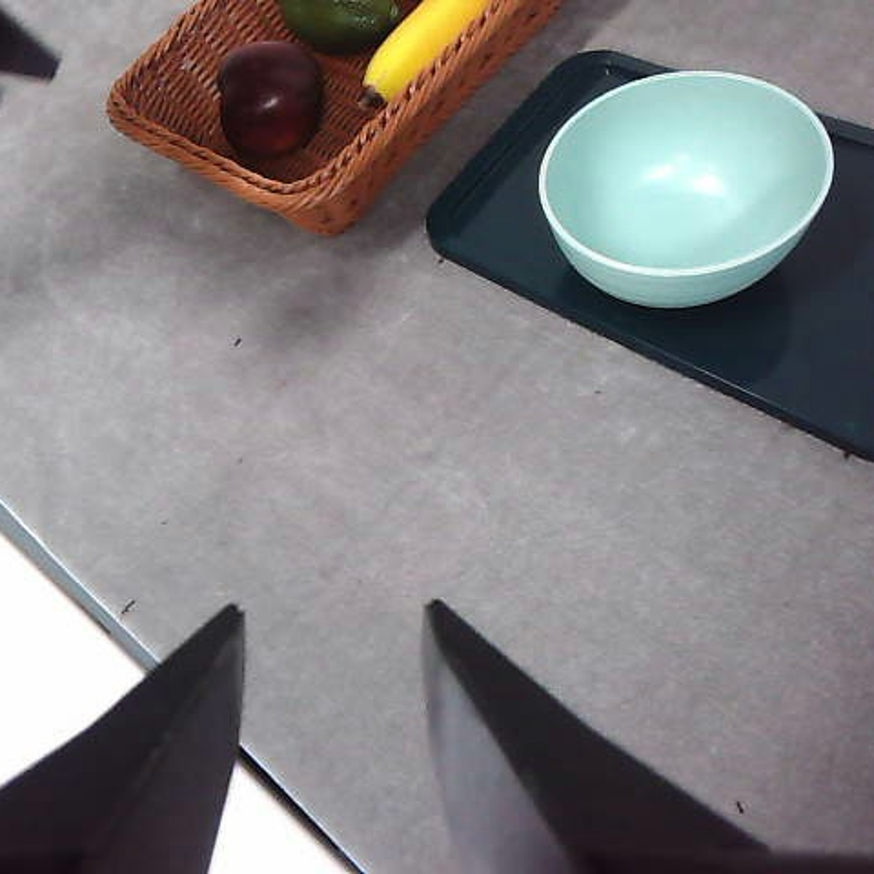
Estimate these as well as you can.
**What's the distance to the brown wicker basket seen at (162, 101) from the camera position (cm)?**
The camera is 52.3 centimeters from the brown wicker basket seen at (162, 101).

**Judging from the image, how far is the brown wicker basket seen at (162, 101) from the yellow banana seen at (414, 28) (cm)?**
Just about 16.5 centimeters.

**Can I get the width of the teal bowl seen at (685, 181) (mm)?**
Best guess: 119 millimeters.

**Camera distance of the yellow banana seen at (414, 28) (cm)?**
46.7 centimeters, roughly.

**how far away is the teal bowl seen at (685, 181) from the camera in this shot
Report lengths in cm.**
About 41.4 centimeters.

